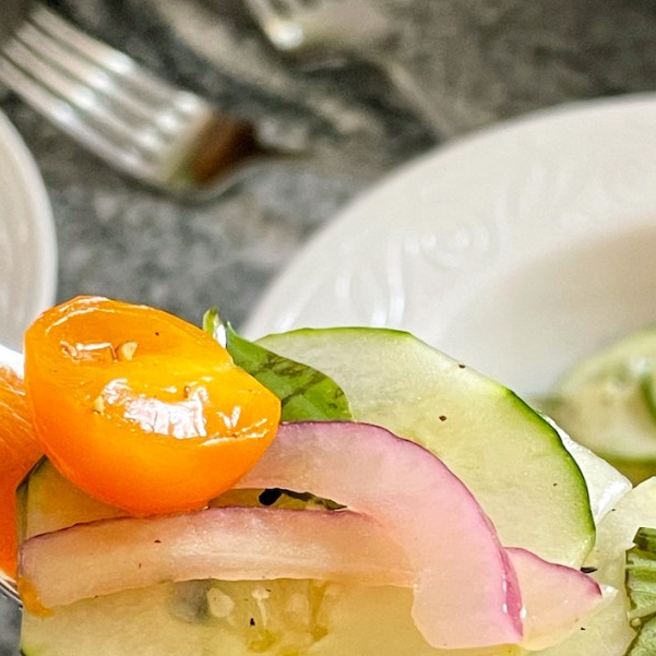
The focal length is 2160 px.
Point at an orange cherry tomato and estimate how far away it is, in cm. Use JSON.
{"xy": [143, 405], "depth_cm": 22.3}
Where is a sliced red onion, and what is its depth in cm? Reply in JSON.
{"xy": [270, 560], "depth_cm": 22.3}
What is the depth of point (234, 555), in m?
0.223
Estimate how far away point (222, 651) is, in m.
0.228
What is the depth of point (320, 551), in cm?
22.4
